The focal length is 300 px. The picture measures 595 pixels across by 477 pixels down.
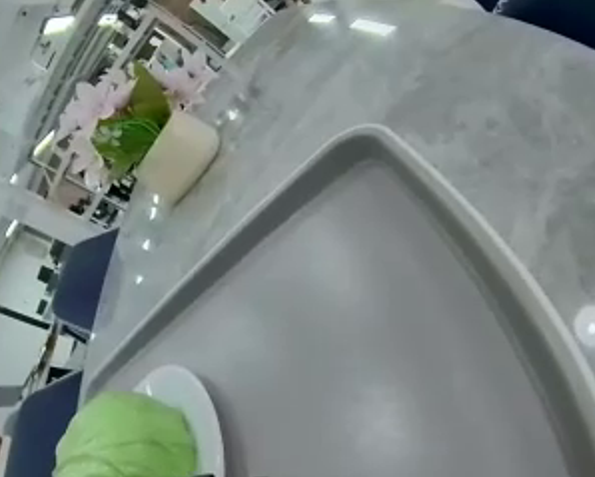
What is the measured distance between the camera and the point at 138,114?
14.06 inches

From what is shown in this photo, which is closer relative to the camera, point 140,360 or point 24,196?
point 140,360

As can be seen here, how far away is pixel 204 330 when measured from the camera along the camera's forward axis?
0.207m

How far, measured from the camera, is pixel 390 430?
10.0 centimetres

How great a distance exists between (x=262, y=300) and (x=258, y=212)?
0.191ft

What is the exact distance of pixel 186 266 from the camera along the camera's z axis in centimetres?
30.8

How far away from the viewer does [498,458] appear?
0.073 meters

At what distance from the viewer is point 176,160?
0.397 meters

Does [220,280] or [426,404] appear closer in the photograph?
[426,404]

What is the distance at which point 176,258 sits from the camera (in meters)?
0.338

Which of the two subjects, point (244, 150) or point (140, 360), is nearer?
point (140, 360)

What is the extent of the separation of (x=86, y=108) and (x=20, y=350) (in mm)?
4894

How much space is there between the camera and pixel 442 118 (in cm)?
18.2

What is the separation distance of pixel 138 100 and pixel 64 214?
2911mm

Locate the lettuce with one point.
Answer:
(122, 446)

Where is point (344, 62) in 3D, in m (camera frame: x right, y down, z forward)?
(0.051, -0.177, 0.307)

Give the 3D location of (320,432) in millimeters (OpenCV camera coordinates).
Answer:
(14, 83, 115)

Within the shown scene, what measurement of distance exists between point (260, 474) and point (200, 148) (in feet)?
1.296
